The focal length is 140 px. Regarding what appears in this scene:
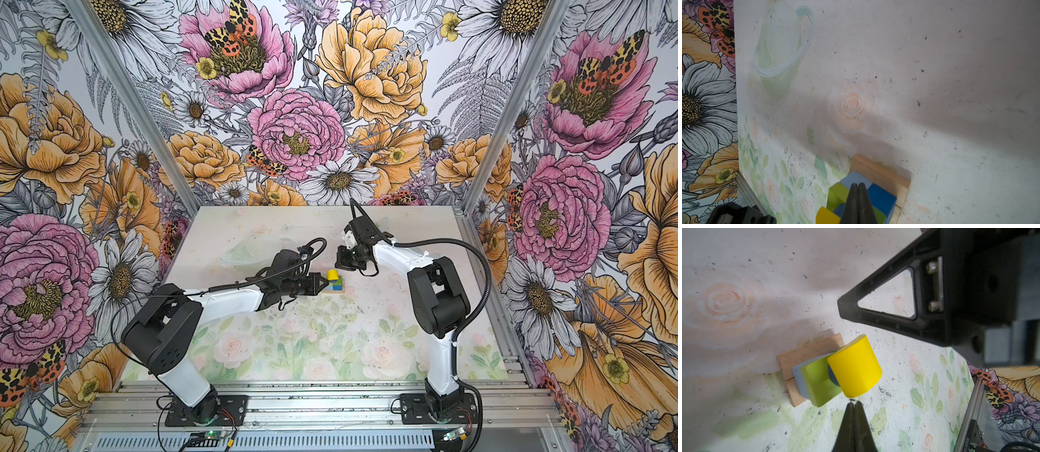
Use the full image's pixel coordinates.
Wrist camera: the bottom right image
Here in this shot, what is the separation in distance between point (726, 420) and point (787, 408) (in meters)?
0.05

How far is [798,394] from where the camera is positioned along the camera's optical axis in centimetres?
13.2

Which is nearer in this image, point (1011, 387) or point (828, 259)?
point (828, 259)

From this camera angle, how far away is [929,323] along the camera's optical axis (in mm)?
87

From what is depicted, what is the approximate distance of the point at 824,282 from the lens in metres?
0.19

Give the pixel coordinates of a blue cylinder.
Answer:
(831, 377)

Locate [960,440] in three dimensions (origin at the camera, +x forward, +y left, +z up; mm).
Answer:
(356, -244, -229)

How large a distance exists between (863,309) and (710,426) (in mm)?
146

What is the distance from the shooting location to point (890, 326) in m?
0.10

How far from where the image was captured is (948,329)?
8.2 centimetres

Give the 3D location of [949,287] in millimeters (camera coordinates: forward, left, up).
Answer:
(75, -48, 27)

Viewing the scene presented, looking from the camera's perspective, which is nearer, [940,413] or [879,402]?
[879,402]

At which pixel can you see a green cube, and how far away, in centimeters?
(817, 382), 10.1 centimeters

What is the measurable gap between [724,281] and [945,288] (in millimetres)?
184

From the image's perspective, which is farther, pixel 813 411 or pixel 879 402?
pixel 879 402

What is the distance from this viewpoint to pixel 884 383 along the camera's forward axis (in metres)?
0.23

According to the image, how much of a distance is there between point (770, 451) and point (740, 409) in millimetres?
45

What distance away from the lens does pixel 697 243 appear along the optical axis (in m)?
0.11

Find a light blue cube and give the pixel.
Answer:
[796,373]

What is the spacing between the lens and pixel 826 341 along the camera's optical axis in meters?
0.16
